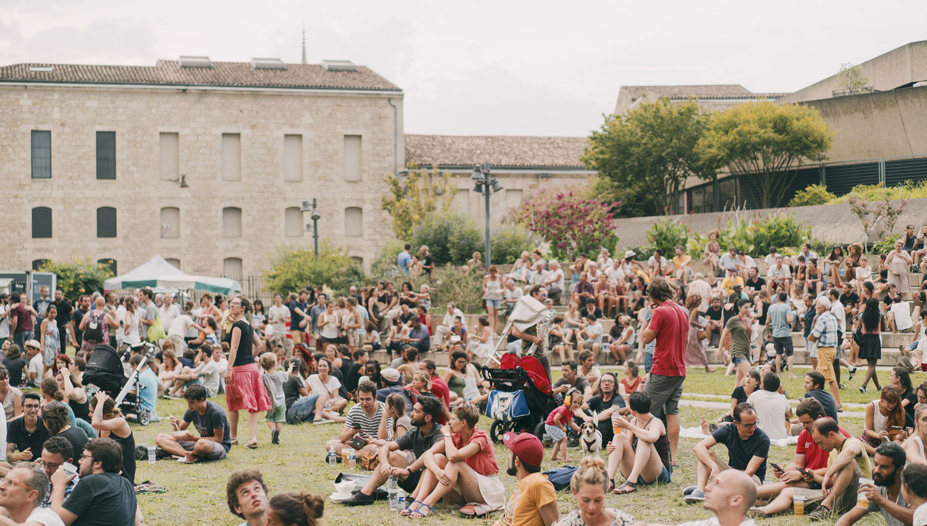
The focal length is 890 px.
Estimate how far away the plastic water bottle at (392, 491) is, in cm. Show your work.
Edges: (392, 475), (394, 512)
Physical size ≈ 34.9 cm
Size in the image = √((394 - 392)² + (512 - 475)²) = 37 px
Distance = focal length × physical size / size in the image = 890 × 34.9 / 37 = 839.5 cm
